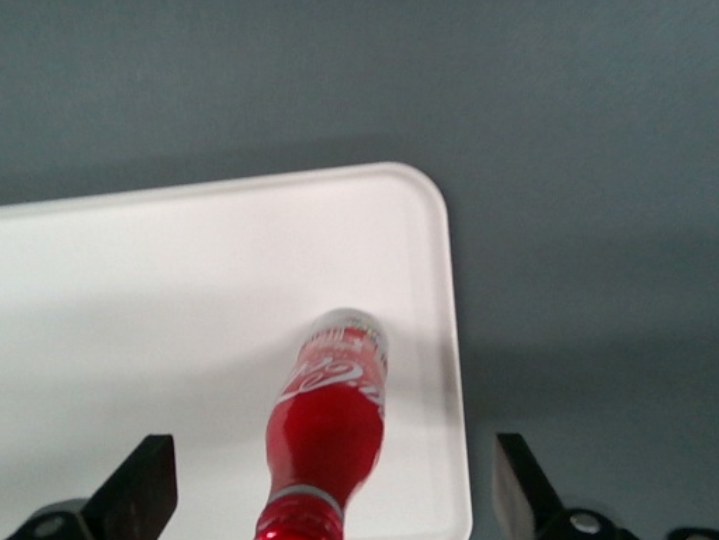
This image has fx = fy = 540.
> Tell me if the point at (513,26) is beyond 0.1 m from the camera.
Yes.
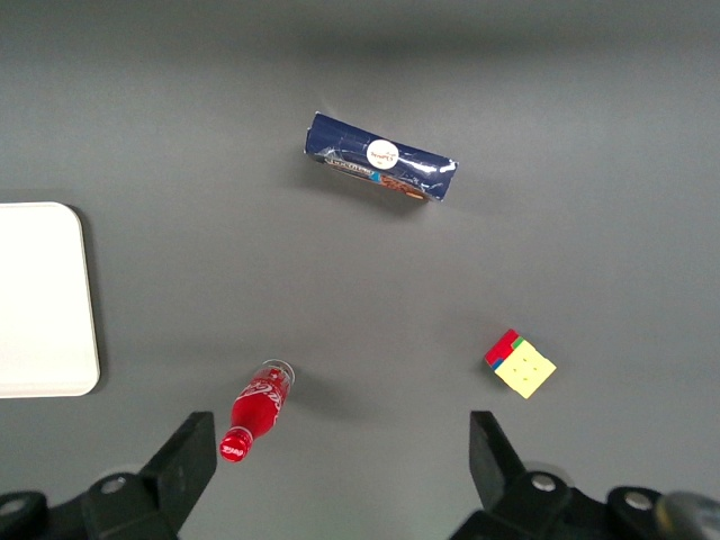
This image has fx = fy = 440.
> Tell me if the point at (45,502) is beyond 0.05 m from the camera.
Yes.
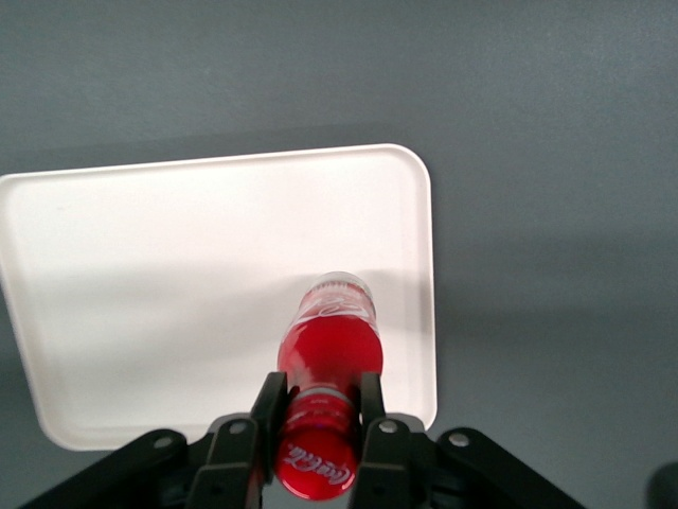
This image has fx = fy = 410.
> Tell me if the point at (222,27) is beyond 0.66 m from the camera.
No.
